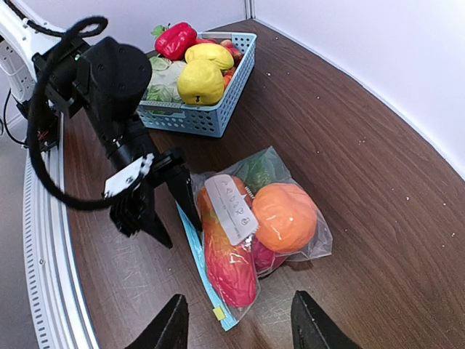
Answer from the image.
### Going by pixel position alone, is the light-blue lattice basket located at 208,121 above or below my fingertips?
above

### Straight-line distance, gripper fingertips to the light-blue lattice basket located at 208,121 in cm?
36.0cm

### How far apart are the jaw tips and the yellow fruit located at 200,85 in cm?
32.0cm

